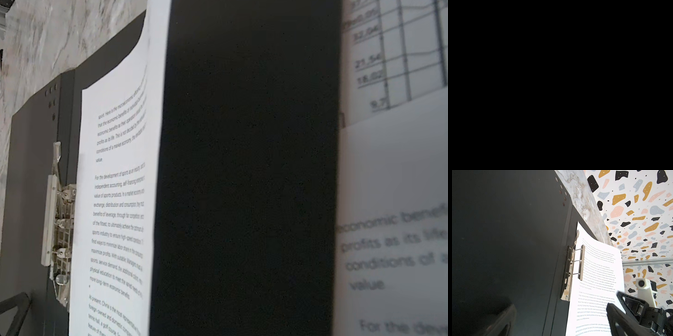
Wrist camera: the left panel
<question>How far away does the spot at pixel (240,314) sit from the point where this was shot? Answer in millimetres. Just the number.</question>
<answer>131</answer>
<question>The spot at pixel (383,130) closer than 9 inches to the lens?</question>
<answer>yes</answer>
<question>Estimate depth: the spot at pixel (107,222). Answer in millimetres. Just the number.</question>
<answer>197</answer>
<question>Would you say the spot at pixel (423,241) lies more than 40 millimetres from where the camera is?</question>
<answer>yes</answer>
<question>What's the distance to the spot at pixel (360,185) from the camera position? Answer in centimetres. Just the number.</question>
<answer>11.1</answer>
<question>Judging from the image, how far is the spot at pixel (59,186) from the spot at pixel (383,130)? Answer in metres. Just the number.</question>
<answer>0.223</answer>
